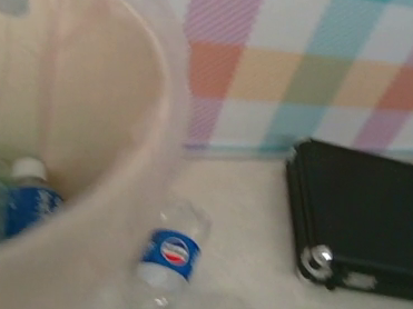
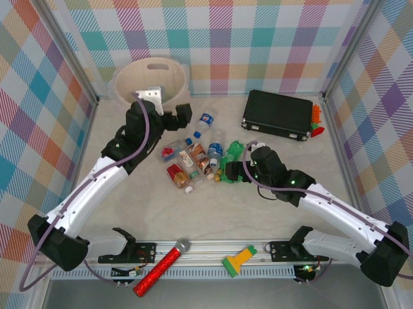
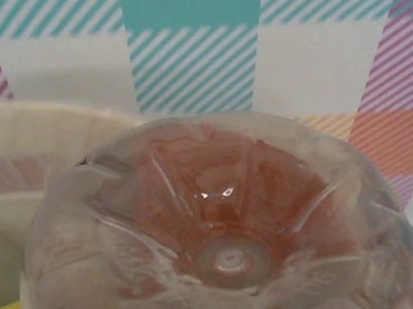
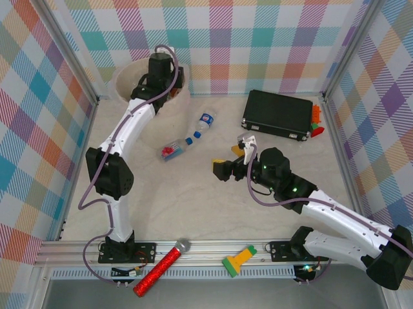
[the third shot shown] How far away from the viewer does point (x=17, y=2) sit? The z-distance from the camera to point (x=17, y=2) is 259mm.
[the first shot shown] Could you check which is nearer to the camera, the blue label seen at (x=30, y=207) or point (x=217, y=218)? Of the blue label seen at (x=30, y=207) and point (x=217, y=218), the lower depth value goes to the blue label seen at (x=30, y=207).
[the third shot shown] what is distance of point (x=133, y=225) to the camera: The picture puts point (x=133, y=225) at a depth of 77mm.
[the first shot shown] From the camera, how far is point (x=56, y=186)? The range from the camera to point (x=56, y=186) is 410mm.
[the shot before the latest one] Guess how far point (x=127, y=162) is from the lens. From the look of it, point (x=127, y=162) is 87mm from the camera.
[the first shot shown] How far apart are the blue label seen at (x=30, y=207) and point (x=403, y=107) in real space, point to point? In the real scene, the blue label seen at (x=30, y=207) and point (x=403, y=107) are separated by 612mm, point to point.
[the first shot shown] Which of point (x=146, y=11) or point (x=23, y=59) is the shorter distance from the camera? Out of point (x=146, y=11) and point (x=23, y=59), closest to the camera is point (x=146, y=11).
